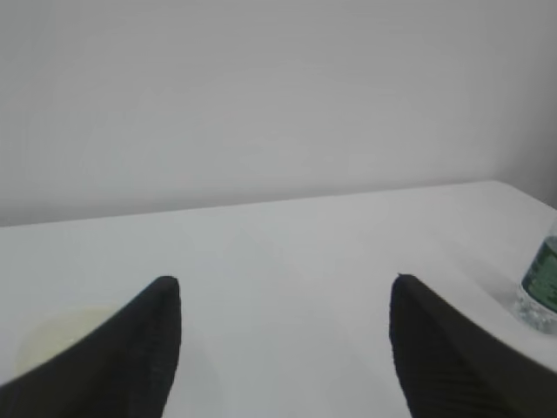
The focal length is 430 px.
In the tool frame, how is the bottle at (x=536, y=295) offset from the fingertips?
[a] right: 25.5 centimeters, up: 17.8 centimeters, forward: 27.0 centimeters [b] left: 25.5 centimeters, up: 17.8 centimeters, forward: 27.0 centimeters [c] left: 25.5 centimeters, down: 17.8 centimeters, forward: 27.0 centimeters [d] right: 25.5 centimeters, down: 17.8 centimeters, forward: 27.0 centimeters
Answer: [d]
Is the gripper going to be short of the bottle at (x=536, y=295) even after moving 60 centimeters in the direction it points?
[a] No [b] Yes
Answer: [a]
